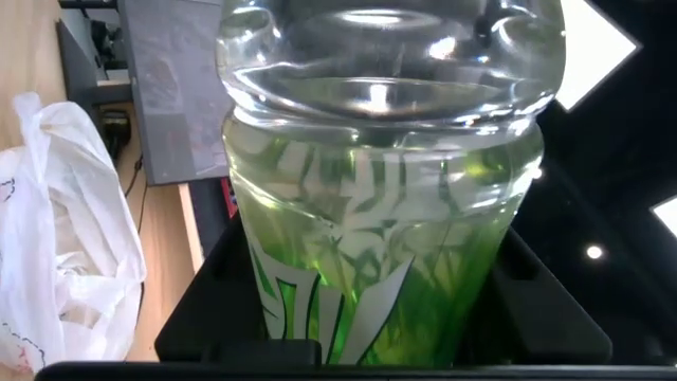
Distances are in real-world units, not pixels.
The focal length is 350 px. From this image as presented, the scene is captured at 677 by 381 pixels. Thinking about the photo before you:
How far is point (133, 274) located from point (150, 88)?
470 mm

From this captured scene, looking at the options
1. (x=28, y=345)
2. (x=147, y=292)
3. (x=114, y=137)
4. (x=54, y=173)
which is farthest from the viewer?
(x=114, y=137)

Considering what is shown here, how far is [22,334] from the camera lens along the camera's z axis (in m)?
0.33

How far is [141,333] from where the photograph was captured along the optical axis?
0.70m

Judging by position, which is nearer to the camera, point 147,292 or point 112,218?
point 112,218

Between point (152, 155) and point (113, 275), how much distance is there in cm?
34.2

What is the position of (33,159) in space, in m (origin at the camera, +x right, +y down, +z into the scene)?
(-0.340, -0.037, 0.382)

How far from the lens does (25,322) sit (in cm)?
33.1

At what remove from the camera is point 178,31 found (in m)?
0.86

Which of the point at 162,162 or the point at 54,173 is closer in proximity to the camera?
the point at 54,173

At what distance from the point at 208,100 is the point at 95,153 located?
397 millimetres

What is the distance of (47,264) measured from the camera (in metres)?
0.36

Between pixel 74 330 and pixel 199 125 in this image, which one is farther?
pixel 199 125

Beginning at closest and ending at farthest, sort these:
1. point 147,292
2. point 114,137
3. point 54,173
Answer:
point 54,173 < point 147,292 < point 114,137

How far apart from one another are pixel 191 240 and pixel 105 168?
250mm

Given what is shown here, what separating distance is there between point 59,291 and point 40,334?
0.09 meters

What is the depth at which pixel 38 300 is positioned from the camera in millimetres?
342

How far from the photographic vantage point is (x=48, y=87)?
2.006 ft

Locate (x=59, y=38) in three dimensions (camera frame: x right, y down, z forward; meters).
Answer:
(-0.574, -0.318, 0.706)

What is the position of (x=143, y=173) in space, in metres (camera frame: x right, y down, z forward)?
(-0.505, -0.049, 0.895)

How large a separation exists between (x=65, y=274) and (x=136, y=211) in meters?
0.43

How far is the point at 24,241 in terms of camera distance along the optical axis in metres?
0.35

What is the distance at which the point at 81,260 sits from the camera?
0.49m
